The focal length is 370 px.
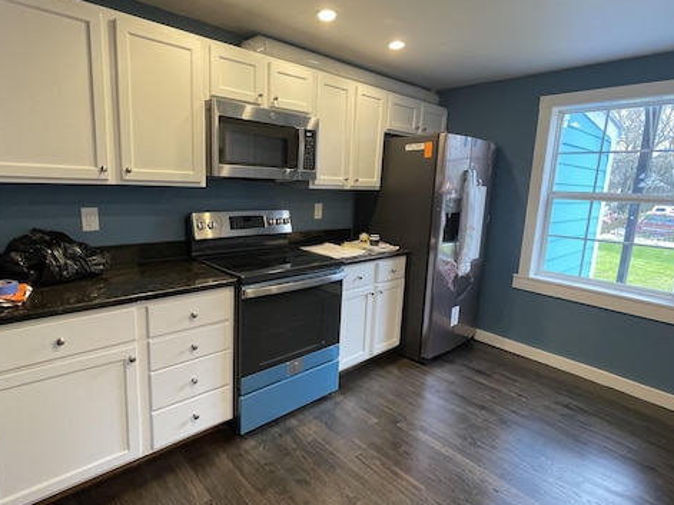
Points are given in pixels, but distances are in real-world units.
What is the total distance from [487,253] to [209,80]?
288 cm

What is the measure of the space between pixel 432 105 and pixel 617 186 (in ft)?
5.40

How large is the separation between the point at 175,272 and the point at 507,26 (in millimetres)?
2434

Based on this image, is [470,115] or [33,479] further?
[470,115]

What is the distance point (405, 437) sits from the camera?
2.24 m

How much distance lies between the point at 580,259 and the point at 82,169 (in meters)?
3.65

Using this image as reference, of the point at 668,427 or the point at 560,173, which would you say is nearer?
the point at 668,427

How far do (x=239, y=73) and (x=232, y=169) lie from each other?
0.58 meters

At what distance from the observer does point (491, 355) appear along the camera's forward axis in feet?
11.4

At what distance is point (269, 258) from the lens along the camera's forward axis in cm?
241

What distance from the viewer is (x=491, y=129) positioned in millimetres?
3537

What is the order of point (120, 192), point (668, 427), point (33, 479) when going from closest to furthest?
1. point (33, 479)
2. point (120, 192)
3. point (668, 427)

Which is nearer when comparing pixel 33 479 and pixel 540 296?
pixel 33 479

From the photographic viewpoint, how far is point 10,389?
1.29 meters

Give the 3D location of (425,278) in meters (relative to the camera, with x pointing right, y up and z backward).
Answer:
(0.69, -0.20, -3.03)

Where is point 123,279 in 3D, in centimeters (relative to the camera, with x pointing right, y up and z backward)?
(-108, -13, -176)

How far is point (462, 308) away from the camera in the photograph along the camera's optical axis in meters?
3.42

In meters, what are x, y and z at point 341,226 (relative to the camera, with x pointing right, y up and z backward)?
(0.02, 0.24, -3.39)

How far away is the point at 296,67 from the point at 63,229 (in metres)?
1.72

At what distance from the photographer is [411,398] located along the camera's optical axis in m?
2.65

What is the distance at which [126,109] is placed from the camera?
1.72 metres

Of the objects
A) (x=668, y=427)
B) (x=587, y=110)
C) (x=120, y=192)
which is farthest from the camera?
(x=587, y=110)

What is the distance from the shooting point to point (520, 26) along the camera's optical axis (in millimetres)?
2301
